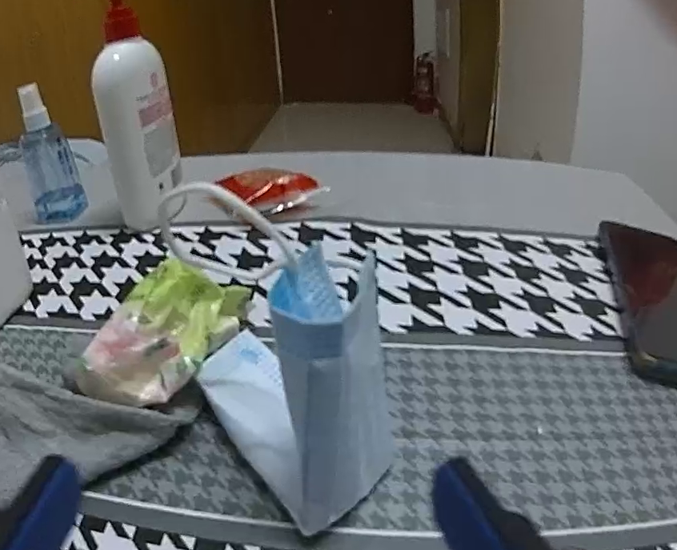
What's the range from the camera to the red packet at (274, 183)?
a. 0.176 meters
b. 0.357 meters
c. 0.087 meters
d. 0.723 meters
b
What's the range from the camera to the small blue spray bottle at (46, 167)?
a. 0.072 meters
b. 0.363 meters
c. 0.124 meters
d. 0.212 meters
b
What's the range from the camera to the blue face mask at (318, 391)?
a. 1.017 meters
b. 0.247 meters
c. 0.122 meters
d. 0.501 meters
c
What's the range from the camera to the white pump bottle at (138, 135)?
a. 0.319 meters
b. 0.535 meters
a
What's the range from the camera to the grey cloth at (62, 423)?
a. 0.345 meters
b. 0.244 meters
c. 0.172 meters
c
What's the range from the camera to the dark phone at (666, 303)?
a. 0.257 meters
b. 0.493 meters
a
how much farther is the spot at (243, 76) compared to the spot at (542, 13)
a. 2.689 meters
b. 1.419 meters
b
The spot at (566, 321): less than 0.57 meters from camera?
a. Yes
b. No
a
